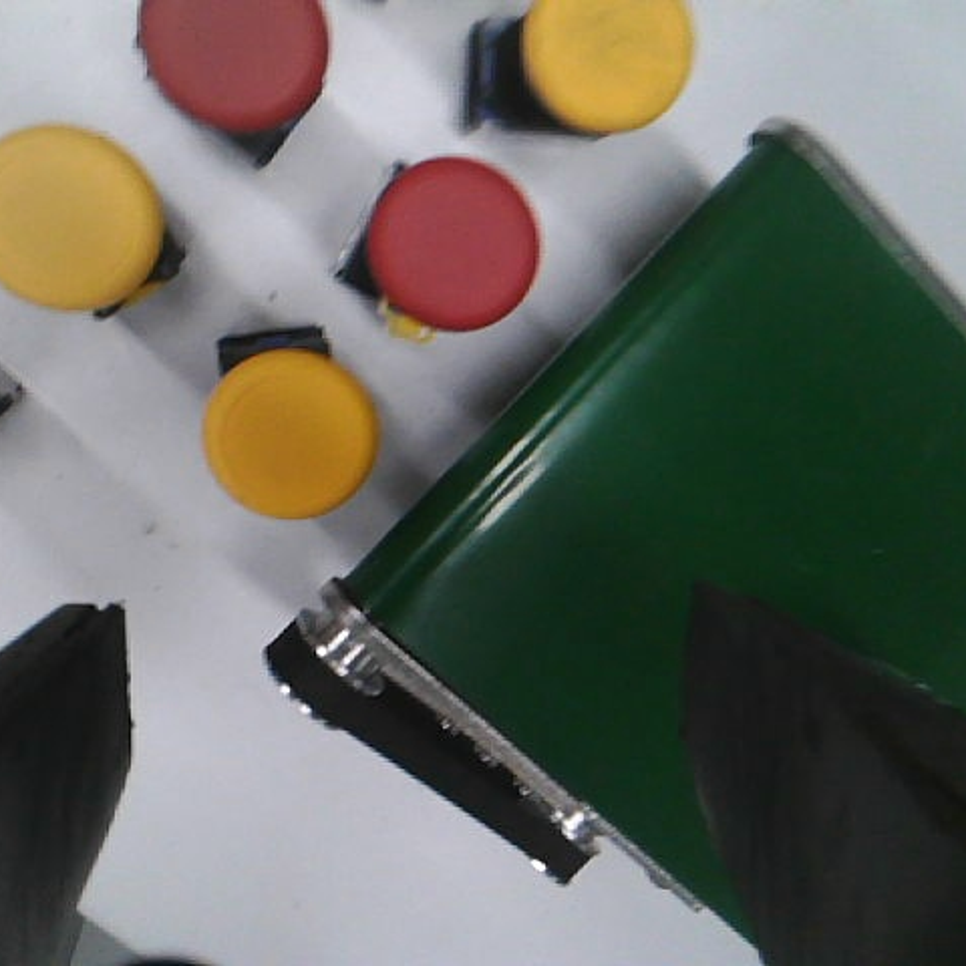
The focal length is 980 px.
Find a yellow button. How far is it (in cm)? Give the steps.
Pixel: (63, 206)
Edge pixels: (64, 125), (64, 308)
Span in pixels = 308 − 125 = 183 px
Real span ≈ 3.6 cm
Depth = focal length × real span ÷ span in pixels = 980 × 3.6 ÷ 183 = 19.3 cm
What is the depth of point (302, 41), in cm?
20.1
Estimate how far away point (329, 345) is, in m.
0.261
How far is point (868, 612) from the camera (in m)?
0.250
